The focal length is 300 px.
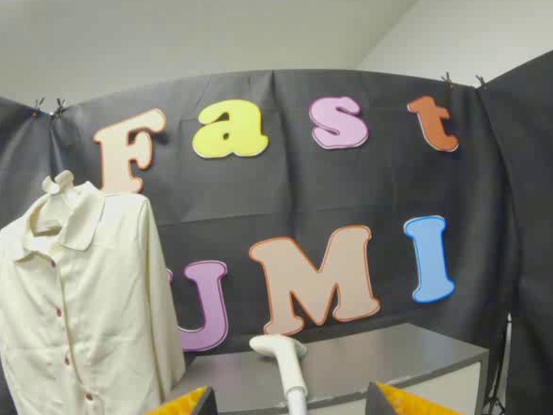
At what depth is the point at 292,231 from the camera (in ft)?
2.76

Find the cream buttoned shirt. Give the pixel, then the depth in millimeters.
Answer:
(84, 319), 407 millimeters

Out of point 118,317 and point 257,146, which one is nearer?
point 118,317

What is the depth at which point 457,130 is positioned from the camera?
95.2 centimetres

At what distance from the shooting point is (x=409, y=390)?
338 mm

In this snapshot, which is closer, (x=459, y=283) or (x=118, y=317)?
(x=118, y=317)

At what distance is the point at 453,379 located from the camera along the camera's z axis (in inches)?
13.49

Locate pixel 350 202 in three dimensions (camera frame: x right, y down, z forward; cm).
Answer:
(21.4, -2.1, 86.6)

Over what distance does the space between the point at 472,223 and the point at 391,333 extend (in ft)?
1.74

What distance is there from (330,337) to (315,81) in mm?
967

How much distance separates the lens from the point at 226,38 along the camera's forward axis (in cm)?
179.5

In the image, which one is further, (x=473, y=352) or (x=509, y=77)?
(x=509, y=77)

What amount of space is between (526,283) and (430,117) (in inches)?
29.28

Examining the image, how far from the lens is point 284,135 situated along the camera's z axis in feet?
3.04

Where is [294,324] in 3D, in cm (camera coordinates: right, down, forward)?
(4.7, 36.5, 77.3)

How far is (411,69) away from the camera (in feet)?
4.97

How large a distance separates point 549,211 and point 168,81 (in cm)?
139.8

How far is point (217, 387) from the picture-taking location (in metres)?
0.42
